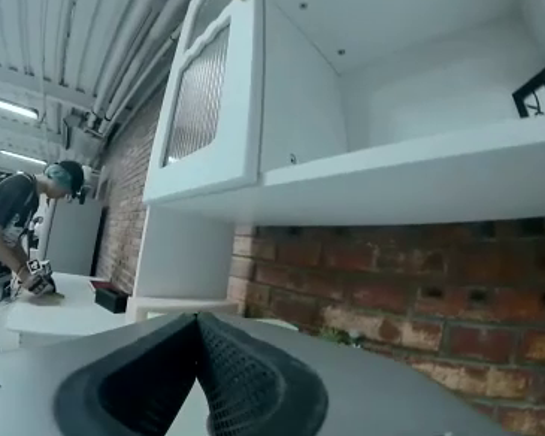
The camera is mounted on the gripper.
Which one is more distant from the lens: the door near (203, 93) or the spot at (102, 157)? the spot at (102, 157)
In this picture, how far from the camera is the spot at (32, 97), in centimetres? 159.0 cm
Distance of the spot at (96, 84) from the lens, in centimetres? 185.5 cm
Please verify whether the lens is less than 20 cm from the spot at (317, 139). no
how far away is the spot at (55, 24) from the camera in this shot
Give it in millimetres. 955 mm
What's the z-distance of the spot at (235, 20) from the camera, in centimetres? 27.2 cm
